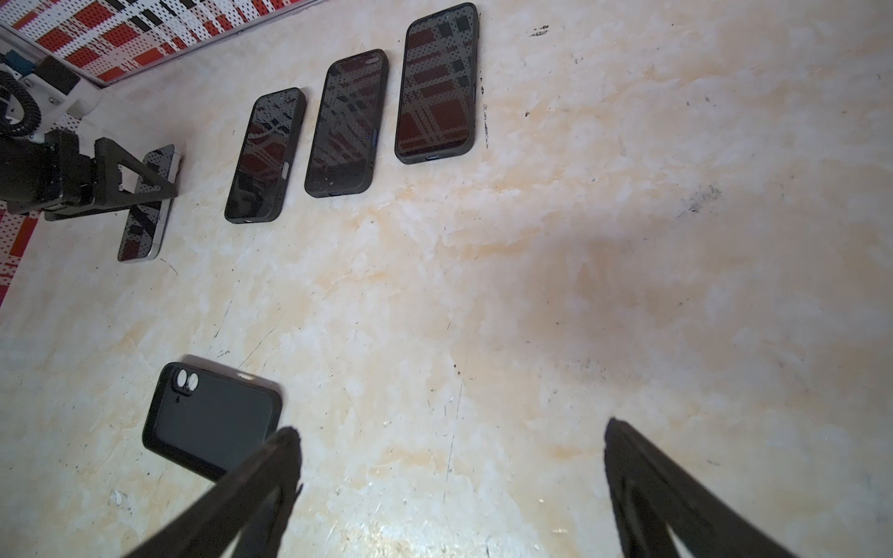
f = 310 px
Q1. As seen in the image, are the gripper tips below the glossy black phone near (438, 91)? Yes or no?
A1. Yes.

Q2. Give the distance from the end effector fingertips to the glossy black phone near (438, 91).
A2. Around 27.8 centimeters.

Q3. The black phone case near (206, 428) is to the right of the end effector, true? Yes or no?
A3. No.

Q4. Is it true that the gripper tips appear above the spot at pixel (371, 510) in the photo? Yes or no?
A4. Yes.

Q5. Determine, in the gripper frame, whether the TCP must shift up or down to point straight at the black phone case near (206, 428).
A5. Down.

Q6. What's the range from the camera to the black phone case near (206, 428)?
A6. Around 28.0 centimeters.

